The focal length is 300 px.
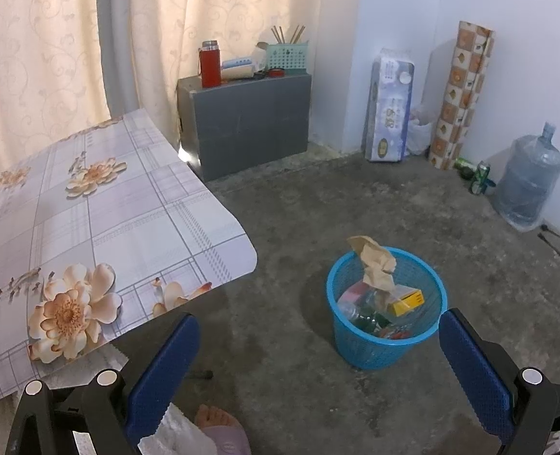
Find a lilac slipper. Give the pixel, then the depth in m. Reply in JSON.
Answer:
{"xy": [230, 441], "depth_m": 0.456}

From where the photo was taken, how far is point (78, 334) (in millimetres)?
203

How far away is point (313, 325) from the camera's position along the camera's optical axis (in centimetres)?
72.2

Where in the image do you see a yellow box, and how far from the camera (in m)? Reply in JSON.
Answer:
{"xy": [406, 299], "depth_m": 0.540}

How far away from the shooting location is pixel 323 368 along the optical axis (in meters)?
0.632

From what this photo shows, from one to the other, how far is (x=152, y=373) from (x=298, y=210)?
102.1cm

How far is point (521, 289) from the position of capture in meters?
0.747

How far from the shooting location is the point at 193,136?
113.4cm

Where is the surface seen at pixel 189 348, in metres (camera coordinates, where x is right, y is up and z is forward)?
(-0.034, -0.044, 0.100)

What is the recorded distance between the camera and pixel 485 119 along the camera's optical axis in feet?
3.735

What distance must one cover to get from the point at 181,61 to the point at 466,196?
4.702 feet

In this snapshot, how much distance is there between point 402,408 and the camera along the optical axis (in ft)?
1.758

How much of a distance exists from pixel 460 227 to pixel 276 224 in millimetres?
704

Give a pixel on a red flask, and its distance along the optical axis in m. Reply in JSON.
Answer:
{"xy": [210, 65], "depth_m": 0.986}

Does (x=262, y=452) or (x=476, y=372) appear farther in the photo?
(x=262, y=452)

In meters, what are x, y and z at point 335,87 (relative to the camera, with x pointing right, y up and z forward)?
(0.243, 0.654, 1.263)

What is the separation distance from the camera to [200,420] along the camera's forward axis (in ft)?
1.649

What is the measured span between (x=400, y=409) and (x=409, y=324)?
0.210 meters

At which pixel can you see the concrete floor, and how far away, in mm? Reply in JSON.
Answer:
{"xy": [361, 205], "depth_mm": 1104}

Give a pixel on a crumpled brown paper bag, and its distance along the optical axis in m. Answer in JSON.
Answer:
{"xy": [375, 265], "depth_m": 0.524}

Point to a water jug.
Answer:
(528, 182)

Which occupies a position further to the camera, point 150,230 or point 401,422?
point 401,422

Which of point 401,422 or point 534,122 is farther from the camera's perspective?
point 534,122
